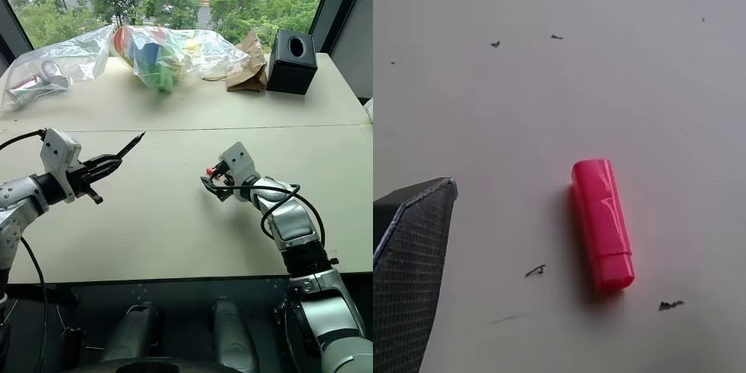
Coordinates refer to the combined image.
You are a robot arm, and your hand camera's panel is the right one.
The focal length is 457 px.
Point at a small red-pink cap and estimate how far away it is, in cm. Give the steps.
Location: (601, 222)
Opposite edges: (587, 160), (617, 291)
Apparent size = √((617 - 587)² + (291 - 160)²) = 134 px
Physical size ≈ 3.2 cm
Depth = focal length · physical size / apparent size = 457 · 3.2 / 134 = 10.9 cm
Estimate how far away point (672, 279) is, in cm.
11.0
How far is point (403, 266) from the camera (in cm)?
7.3
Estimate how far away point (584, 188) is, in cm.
11.2
